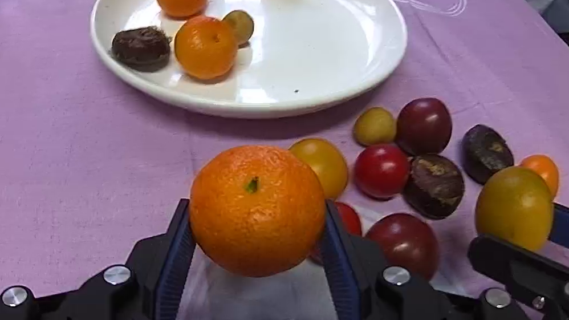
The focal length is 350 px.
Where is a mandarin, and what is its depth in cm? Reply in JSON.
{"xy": [257, 211], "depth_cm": 9.7}
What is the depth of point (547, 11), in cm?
70.5
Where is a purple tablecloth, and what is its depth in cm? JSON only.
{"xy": [4, 146], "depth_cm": 19.9}
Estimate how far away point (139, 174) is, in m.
0.197
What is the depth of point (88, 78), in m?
0.245
